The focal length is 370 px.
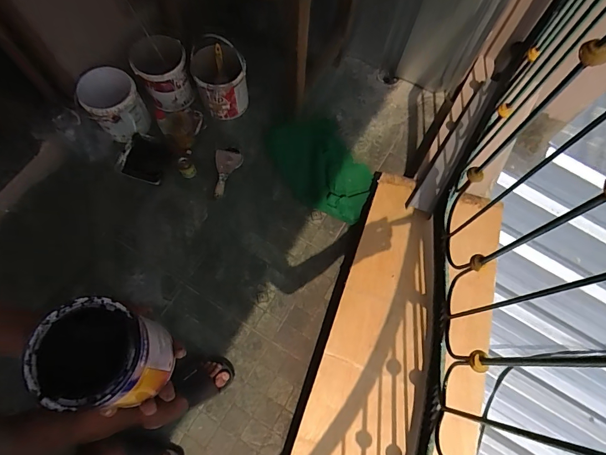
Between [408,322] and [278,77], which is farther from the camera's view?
[278,77]

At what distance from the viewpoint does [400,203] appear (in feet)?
3.81

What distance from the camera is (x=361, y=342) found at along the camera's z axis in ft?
3.25

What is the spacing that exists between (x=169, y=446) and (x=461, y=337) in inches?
33.24

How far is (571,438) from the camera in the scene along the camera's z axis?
1254 mm

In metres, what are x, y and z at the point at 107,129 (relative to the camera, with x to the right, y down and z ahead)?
(-0.706, -0.355, 1.336)

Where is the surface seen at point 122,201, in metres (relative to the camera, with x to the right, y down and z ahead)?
(-0.629, -0.092, 1.293)

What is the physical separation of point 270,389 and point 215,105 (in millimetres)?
990

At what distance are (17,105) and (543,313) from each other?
79.58 inches

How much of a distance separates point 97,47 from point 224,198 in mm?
676

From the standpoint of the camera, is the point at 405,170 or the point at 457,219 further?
the point at 405,170

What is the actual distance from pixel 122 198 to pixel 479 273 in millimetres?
1183

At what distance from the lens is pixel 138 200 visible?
4.258 feet

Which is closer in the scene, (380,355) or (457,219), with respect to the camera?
(380,355)

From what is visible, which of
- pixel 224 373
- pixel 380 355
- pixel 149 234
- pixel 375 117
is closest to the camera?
pixel 380 355

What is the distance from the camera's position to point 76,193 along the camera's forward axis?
1291 mm

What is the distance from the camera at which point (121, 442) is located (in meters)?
1.00

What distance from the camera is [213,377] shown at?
1.07m

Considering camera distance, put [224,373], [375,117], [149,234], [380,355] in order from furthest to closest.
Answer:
[375,117] > [149,234] > [224,373] > [380,355]

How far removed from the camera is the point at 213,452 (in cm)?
105.0

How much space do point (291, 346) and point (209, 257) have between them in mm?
399

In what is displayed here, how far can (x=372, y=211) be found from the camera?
45.65 inches

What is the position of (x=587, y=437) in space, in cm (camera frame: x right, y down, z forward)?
(95.6, 70.5, 124.6)
